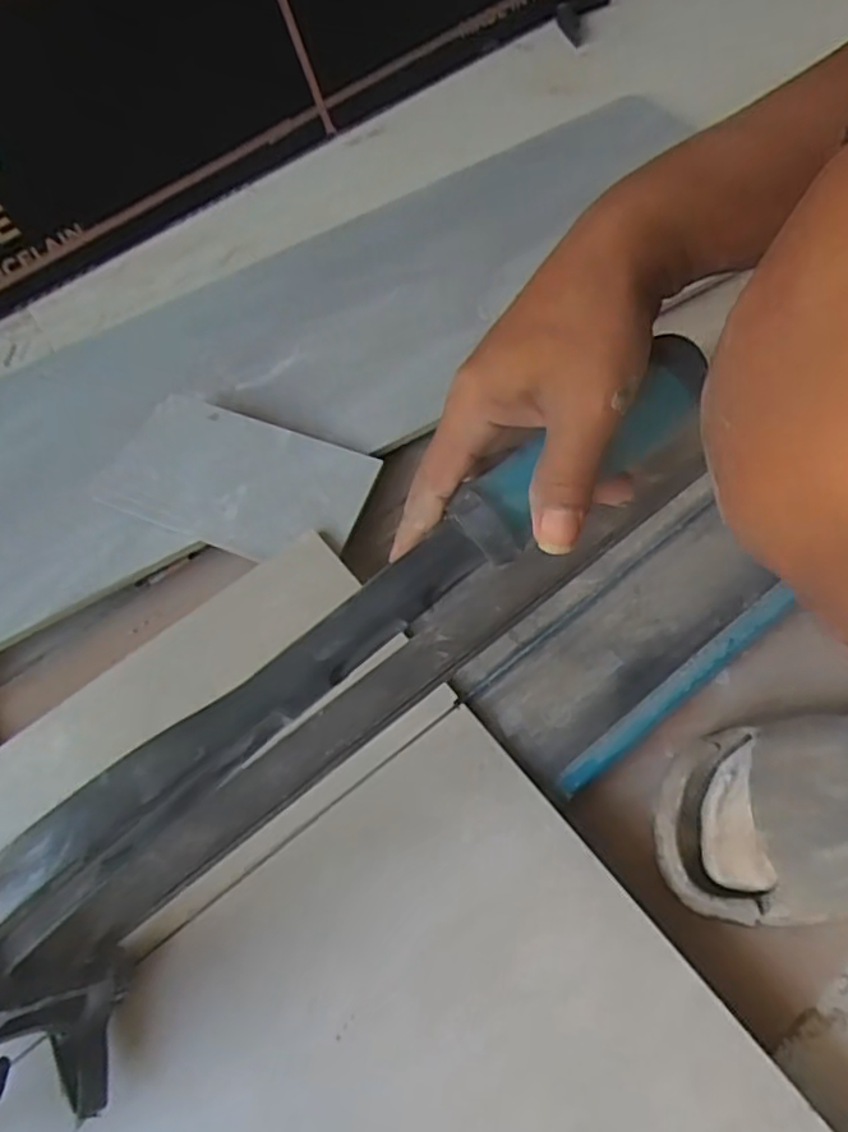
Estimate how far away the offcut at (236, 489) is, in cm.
58.2
